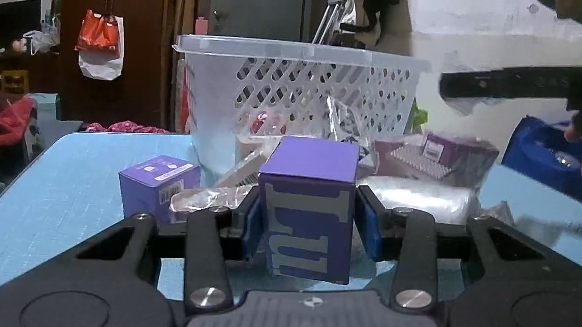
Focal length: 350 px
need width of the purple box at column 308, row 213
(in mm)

34 mm

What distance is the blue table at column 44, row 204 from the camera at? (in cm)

21.0 cm

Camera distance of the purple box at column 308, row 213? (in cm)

12.7 cm

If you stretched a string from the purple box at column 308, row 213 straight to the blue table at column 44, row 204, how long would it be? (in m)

0.228 m

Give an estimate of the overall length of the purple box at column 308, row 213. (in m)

0.060 m

